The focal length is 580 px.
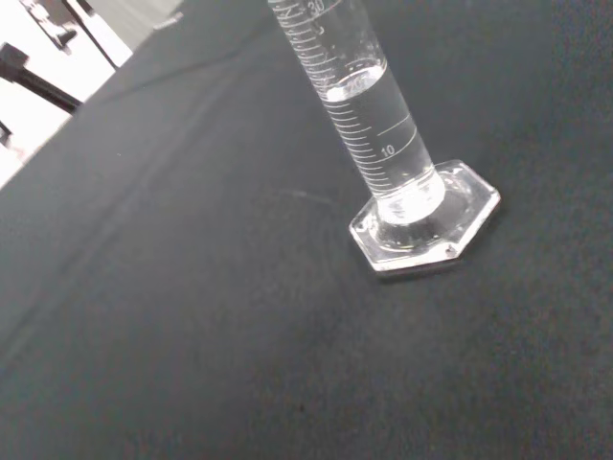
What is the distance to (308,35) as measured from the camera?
0.18m

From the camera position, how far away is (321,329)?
22.5 cm

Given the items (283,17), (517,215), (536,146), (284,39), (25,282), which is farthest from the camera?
(284,39)

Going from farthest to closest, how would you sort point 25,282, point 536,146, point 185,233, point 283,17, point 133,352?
1. point 25,282
2. point 185,233
3. point 133,352
4. point 536,146
5. point 283,17

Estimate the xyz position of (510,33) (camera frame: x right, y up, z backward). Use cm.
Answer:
(10.8, 10.7, -31.7)

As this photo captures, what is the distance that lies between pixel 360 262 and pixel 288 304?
0.115 feet

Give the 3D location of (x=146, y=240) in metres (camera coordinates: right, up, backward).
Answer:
(-0.097, -0.005, -0.347)

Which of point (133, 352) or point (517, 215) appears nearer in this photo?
point (517, 215)

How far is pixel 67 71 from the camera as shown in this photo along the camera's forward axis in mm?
3286

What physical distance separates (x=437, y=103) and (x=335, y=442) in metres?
0.18

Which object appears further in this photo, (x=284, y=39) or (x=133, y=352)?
(x=284, y=39)

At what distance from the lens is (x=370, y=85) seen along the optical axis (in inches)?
7.72

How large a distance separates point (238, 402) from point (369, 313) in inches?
2.32

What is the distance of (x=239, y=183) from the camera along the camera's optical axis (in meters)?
0.34

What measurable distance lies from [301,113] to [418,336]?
0.677 feet

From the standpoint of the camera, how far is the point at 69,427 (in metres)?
0.26

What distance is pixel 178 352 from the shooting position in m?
0.26

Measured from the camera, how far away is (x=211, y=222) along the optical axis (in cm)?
32.5

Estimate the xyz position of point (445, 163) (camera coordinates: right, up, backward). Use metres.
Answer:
(0.059, 0.029, -0.255)

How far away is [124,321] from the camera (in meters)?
0.30

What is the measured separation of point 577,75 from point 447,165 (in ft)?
0.24

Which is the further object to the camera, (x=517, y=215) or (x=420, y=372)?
(x=517, y=215)

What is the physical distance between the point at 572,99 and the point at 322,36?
12.8 cm
